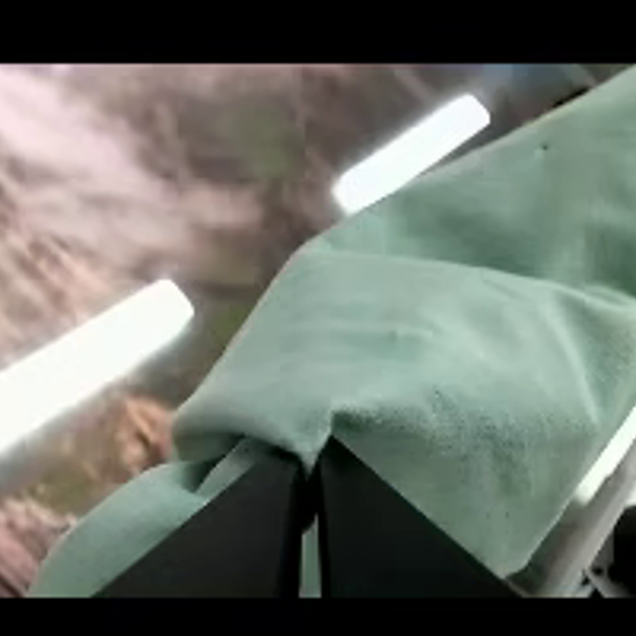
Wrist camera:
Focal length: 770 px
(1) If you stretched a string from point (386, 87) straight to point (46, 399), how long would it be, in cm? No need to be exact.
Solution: 51 centimetres
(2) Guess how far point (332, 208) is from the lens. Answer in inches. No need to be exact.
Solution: 29 inches
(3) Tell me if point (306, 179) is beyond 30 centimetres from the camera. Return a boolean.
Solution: True
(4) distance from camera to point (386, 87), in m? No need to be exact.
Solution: 0.85 metres
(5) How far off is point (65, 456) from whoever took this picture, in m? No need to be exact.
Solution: 0.54 metres
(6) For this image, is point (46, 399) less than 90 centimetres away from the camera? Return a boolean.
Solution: True
